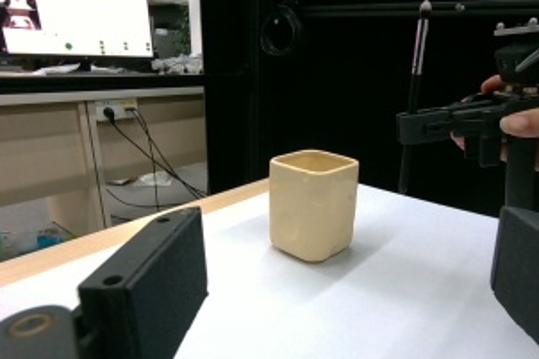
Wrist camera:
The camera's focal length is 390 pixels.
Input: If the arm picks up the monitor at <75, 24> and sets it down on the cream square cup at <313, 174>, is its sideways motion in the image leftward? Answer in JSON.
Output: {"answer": "no"}
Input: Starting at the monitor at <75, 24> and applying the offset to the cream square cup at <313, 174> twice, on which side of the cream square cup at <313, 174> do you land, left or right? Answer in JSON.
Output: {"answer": "right"}
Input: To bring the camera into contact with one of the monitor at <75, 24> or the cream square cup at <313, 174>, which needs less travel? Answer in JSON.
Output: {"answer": "the cream square cup"}
